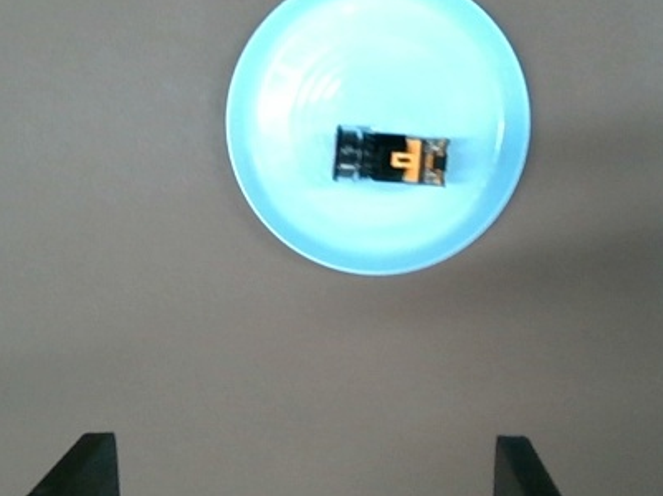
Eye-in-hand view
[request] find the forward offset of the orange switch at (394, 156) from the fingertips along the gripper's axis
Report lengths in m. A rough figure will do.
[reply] 0.22 m
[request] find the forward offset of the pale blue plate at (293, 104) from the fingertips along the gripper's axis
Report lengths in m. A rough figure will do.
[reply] 0.25 m
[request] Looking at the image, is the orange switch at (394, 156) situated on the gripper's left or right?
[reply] Right
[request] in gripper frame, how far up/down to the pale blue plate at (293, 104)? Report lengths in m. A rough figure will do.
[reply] 0.12 m up
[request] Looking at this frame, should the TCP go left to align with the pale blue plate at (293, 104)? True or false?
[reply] True
